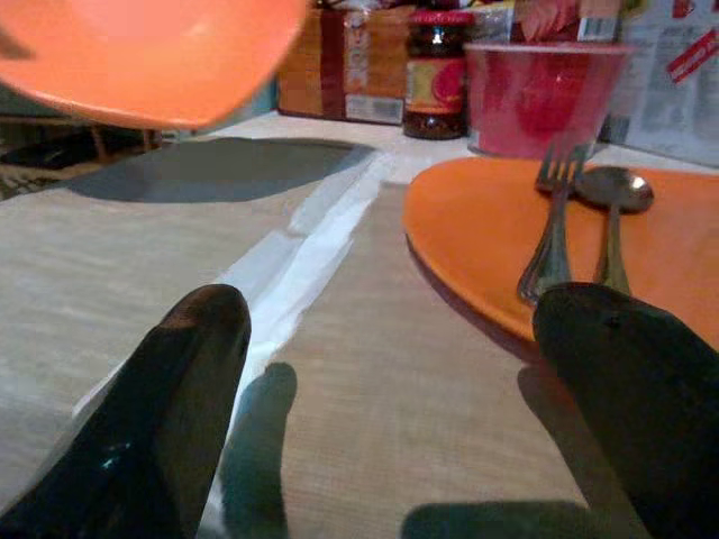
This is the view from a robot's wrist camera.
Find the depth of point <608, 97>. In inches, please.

13 inches.

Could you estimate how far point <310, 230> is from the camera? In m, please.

0.22 metres.

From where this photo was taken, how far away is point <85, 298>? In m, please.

0.16 metres.

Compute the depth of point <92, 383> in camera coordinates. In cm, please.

13 centimetres.

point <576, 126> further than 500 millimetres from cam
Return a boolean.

False

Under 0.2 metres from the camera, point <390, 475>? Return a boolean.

True

